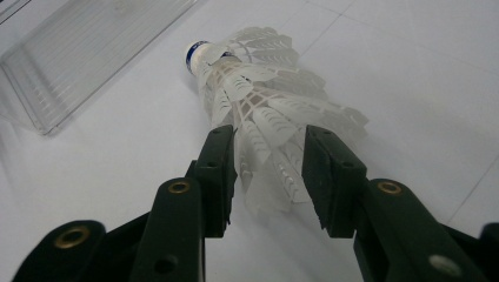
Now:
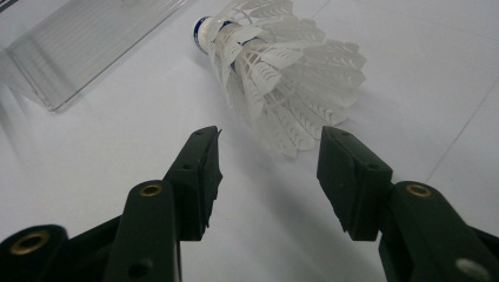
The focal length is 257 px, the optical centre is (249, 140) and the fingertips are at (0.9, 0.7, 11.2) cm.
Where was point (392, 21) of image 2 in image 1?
[402, 52]
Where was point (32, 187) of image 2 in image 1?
[24, 219]
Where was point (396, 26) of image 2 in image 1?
[406, 58]
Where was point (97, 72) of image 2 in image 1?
[88, 92]
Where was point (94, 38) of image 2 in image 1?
[87, 51]
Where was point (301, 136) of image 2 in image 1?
[296, 186]
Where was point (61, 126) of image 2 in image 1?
[53, 152]
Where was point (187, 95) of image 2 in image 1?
[179, 126]
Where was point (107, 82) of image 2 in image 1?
[99, 105]
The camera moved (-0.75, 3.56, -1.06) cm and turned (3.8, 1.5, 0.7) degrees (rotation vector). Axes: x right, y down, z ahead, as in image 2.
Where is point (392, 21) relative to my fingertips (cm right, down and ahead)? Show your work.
In image 1: (402, 52)
Lens distortion: small
Without the rotation = (402, 52) rotated by (-3.8, -1.5, -0.7) degrees = (389, 70)
Disparity in y = 70 - 21 = 49 px
Pixels from centre = 70 - 140 = -70 px
Depth = (focal length * move down - pixels from centre * move ahead) / disparity = (257 * 3.56 - (-70) * (-1.06)) / 49 = (914.92 - 74.2) / 49 = 840.72 / 49 = 17.2 cm
Right of the camera ~ 9.7 cm
Down from the camera ~ -8.1 cm
From the fingertips = (right, down, depth) - fingertips = (9.7, -8.1, 17.2) - (0.9, 0.7, 11.2) = (8.8, -8.8, 6.0) cm
Would the fingertips close on that exact spot? no
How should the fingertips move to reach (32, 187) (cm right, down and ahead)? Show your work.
In image 1: (24, 219)
Lens distortion: small
Without the rotation = (24, 219) rotated by (-3.8, -1.5, -0.7) degrees = (7, 243)
Disparity in y = 243 - 187 = 56 px
Pixels from centre = 243 - 140 = 103 px
Depth = (focal length * move down - pixels from centre * move ahead) / disparity = (257 * 3.56 - 103 * (-1.06)) / 56 = (914.92 - (-109.18)) / 56 = 1024.1 / 56 = 18.3 cm
Right of the camera = (x - centre x) * depth / focal length = (32 - 249) * 18.3 / 257 = -15.5 cm
Down from the camera = (y - centre y) * depth / focal length = (187 - 140) * 18.3 / 257 = 3.3 cm
From the fingertips = (right, down, depth) - fingertips = (-15.5, 3.3, 18.3) - (0.9, 0.7, 11.2) = (-16.4, 2.6, 7.1) cm
Would the fingertips close on that exact spot? no
